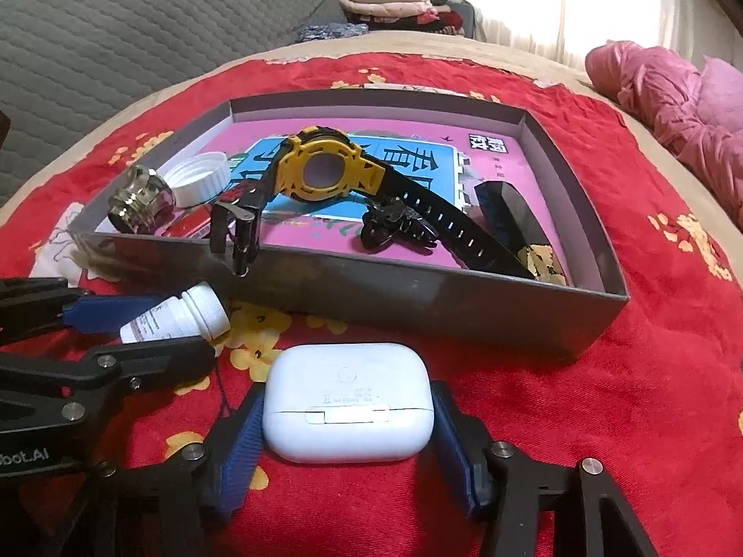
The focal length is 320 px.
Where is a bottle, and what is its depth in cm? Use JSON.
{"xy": [197, 312], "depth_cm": 12.0}
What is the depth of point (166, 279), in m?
0.142
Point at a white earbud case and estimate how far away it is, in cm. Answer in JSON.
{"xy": [337, 403], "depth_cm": 9.6}
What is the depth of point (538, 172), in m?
0.181
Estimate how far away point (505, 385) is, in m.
0.108
